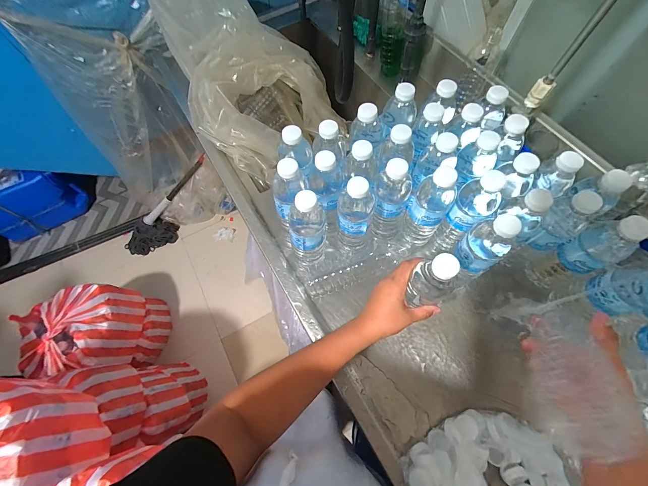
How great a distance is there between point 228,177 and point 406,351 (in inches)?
20.66

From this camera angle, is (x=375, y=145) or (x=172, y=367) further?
(x=172, y=367)

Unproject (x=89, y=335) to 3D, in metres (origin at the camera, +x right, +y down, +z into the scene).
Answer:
(-0.788, 0.310, 0.965)

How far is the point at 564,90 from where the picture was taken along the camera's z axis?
609 millimetres

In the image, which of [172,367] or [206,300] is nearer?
[172,367]

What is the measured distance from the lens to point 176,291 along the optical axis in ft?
4.811

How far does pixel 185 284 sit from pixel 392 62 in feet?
4.396

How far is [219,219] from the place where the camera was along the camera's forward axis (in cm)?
161.0

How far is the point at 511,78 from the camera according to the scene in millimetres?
688

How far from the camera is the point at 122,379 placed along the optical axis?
870mm

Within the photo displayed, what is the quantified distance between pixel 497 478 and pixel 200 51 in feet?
3.474

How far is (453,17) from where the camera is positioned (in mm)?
684

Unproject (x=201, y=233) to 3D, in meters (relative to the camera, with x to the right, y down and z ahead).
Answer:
(-0.676, -0.053, 1.590)

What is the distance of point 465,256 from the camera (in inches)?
17.28

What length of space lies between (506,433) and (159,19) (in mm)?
1138

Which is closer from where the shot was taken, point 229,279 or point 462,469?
point 462,469

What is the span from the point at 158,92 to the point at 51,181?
929 millimetres

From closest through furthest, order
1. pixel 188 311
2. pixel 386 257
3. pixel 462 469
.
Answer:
pixel 462 469
pixel 386 257
pixel 188 311

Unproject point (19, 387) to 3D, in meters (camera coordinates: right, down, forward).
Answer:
(-0.609, 0.290, 0.575)

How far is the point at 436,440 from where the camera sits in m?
0.435

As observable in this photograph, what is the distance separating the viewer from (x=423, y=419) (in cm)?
46.3

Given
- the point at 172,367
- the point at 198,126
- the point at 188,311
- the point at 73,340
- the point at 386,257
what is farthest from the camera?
the point at 188,311

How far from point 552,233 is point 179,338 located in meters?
1.592
